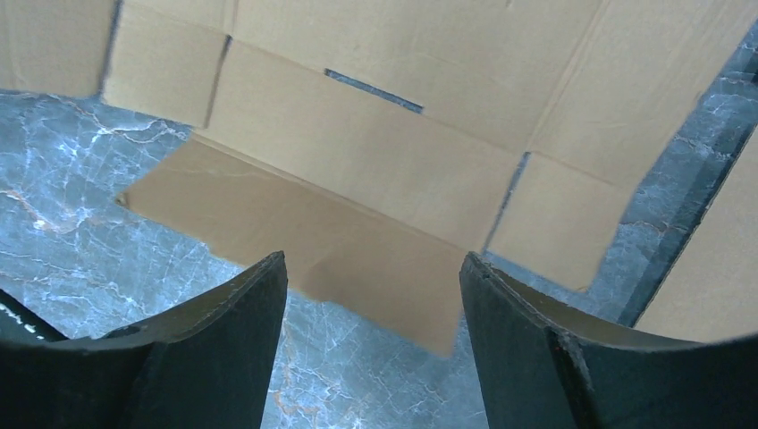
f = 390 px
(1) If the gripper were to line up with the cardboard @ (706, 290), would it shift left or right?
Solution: right
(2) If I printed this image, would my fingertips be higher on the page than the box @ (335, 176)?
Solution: no
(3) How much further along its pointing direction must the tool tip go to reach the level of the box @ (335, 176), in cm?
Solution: 7.2 cm
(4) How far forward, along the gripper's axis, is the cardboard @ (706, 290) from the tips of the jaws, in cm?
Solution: 0.9 cm
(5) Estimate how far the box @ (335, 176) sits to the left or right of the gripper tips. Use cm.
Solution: left by 2.2 cm
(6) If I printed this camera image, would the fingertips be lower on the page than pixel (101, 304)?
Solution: no
